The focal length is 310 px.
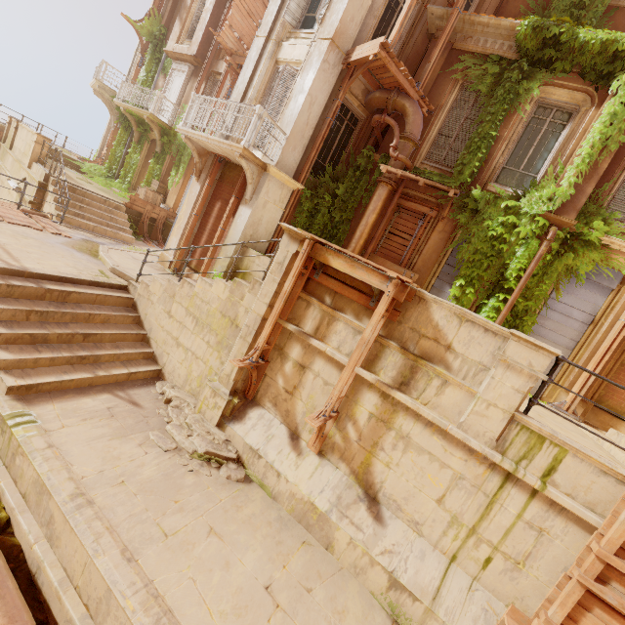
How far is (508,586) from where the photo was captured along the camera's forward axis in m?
4.48

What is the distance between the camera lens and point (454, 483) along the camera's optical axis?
4.85 metres

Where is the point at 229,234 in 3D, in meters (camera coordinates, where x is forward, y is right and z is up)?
(9.93, -2.65, 2.47)

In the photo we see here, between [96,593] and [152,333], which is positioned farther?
[152,333]

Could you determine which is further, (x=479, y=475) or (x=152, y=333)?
(x=152, y=333)

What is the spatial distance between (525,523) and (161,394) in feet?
23.1

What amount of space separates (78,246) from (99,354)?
4.92 metres

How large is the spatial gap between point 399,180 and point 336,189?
2138mm

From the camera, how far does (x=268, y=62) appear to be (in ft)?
33.8

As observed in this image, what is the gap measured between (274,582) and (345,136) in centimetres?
1199

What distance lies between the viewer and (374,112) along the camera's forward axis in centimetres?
1079

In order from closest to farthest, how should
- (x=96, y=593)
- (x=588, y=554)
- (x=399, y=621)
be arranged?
(x=96, y=593) < (x=588, y=554) < (x=399, y=621)

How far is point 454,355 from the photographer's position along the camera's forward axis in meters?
5.00

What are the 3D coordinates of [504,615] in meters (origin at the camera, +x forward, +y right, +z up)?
(4.24, 2.60, -4.12)

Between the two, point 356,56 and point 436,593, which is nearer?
point 436,593

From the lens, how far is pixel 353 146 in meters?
11.0

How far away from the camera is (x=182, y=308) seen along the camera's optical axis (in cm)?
750

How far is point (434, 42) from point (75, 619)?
15.2 meters

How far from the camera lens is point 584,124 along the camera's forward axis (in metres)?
8.62

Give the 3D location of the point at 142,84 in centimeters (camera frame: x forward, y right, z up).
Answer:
(1909, -1041, 1393)

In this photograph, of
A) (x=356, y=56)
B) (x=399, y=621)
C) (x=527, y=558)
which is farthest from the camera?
(x=356, y=56)

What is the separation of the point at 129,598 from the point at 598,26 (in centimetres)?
1851

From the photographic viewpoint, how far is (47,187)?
1220cm
